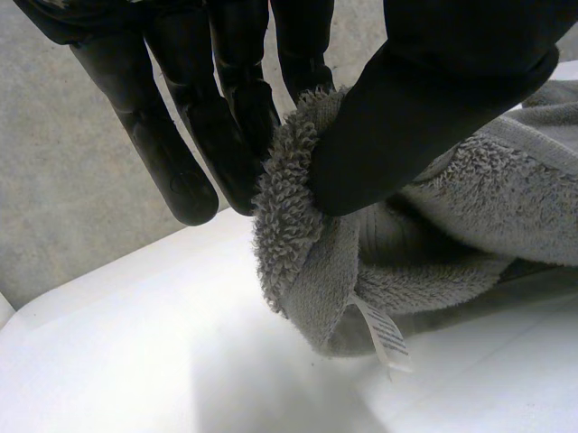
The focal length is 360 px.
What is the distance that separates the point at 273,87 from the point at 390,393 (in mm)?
579

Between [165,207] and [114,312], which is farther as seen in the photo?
[165,207]

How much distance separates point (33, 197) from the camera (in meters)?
0.57

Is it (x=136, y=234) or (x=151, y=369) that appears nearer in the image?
(x=151, y=369)

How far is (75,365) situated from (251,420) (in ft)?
0.79

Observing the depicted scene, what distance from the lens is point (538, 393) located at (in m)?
0.17

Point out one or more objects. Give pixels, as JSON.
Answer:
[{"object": "small white tag", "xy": [386, 336]}, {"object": "towel", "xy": [488, 194]}]

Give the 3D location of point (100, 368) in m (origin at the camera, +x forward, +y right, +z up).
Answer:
(0.335, -0.180, -0.142)

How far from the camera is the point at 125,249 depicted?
2.090ft

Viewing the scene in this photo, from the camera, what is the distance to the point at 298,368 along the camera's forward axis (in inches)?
9.53

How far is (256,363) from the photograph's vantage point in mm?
262

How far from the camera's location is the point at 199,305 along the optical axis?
1.234 ft

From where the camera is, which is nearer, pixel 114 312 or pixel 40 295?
pixel 114 312

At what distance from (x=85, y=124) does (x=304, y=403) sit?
56.0 cm

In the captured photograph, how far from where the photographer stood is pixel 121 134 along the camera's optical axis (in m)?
0.59

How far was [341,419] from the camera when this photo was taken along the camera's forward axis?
0.19 metres

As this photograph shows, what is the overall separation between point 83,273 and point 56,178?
17.1cm

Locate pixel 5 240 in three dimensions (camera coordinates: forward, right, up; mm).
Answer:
(575, -465, -34)
